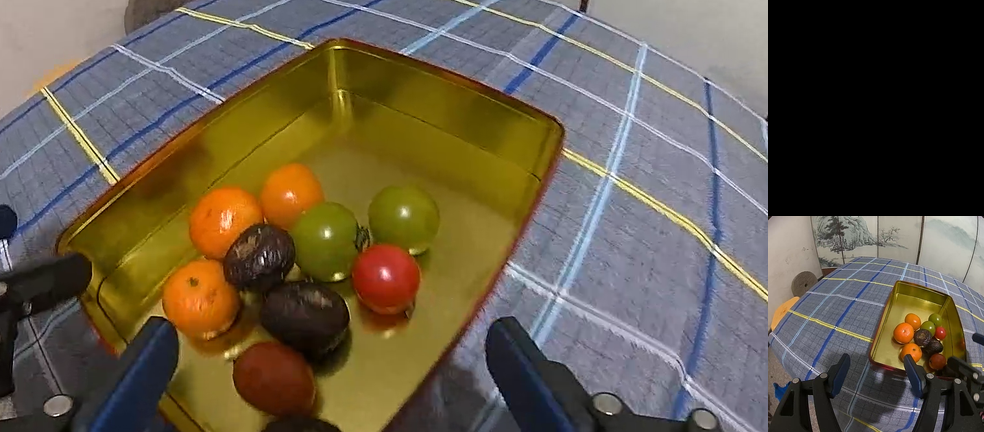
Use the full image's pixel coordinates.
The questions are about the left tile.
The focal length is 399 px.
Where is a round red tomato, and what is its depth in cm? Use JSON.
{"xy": [386, 278], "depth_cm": 17.0}
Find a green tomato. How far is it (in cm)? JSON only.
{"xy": [327, 240], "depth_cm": 17.9}
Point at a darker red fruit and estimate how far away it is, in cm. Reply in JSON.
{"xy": [273, 379], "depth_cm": 14.4}
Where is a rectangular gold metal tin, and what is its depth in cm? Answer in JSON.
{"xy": [438, 106], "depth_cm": 25.4}
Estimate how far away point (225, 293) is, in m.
0.173
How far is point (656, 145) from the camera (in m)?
0.249
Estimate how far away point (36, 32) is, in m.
1.086
